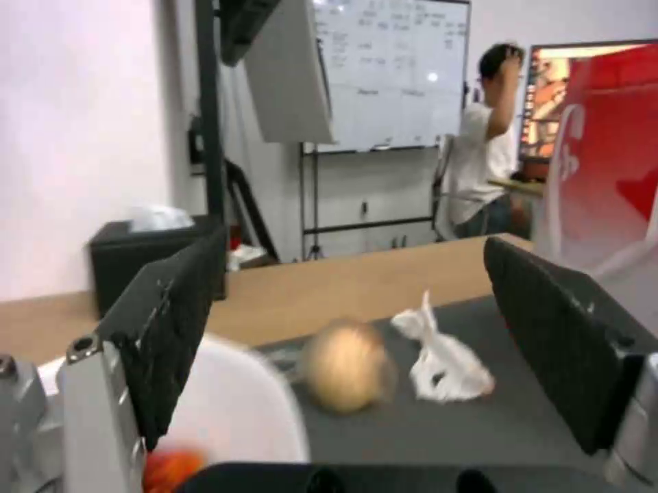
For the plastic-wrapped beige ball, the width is 86 millimetres.
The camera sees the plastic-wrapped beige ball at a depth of 335 millimetres.
